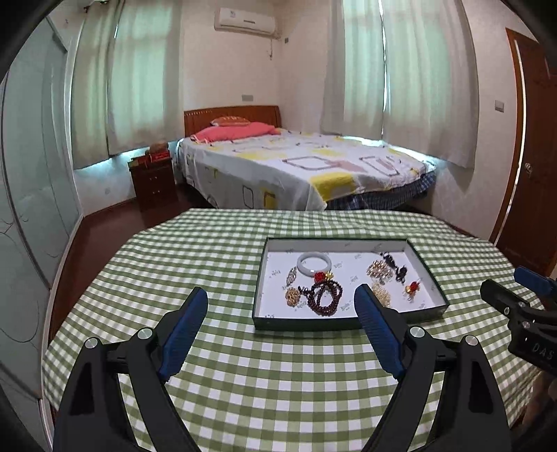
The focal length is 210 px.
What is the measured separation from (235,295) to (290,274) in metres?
0.11

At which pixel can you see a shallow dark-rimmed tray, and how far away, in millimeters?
[348, 325], 283 millimeters

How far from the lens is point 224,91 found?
7.271 feet

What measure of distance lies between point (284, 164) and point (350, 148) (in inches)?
32.72

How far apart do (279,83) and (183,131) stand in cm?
154.7

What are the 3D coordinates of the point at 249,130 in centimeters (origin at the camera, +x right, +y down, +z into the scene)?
(-34.4, -109.4, 210.0)

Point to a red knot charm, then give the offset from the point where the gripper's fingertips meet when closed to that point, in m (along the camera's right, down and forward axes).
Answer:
(413, 287), offset (0.249, 0.069, 0.207)

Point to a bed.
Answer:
(296,167)

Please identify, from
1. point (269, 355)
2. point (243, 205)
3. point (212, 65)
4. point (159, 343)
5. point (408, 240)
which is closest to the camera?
point (159, 343)

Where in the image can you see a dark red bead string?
(326, 296)

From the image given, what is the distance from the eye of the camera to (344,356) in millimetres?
253

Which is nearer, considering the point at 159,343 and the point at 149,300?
the point at 159,343

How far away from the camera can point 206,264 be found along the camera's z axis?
1.410 feet

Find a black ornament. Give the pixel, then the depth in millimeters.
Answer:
(392, 265), 406 millimeters

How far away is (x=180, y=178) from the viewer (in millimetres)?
2251

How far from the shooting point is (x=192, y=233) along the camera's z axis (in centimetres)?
53.9

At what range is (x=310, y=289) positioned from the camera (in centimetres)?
36.9

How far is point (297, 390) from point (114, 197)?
261.9cm

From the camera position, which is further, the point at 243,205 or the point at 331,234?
the point at 243,205

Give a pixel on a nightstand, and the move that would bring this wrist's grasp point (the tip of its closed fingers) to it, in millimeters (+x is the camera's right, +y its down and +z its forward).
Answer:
(153, 181), offset (-1279, -549, 1698)

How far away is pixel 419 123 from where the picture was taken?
1.31 metres

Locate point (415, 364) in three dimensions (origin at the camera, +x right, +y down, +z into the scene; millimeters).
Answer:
(48, 47, 54)

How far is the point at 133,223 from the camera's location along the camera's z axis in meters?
1.65
